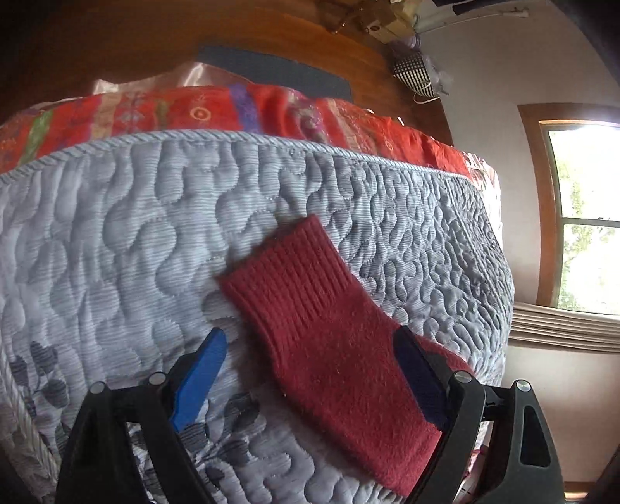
Query: closest to cam between the spot at pixel (291, 416) and the spot at pixel (209, 350)?
Result: the spot at pixel (209, 350)
Query: closest to cam between the spot at pixel (452, 298) and the spot at pixel (298, 211)?
Result: the spot at pixel (298, 211)
Query: closest to cam between the spot at pixel (379, 82) and the spot at pixel (279, 453)?
Result: the spot at pixel (279, 453)
Query: how far away is the spot at pixel (202, 103) from the camera in this shot
I need it in m. A rough figure will do.
Result: 0.13 meters
